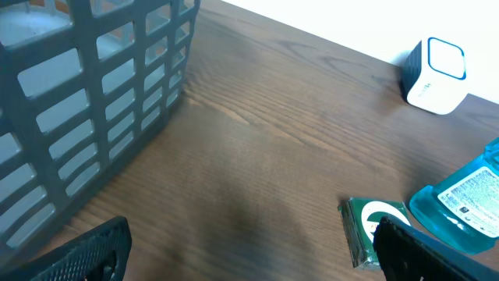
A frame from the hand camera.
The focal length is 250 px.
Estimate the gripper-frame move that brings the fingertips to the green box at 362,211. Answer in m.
Right 0.109 m, down 0.098 m and forward 0.121 m
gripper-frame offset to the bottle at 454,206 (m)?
Right 0.204 m, down 0.097 m and forward 0.126 m
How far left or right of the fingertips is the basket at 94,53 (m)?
Left 0.073 m
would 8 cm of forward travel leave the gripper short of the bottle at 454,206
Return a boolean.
True
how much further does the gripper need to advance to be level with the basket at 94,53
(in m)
0.054 m
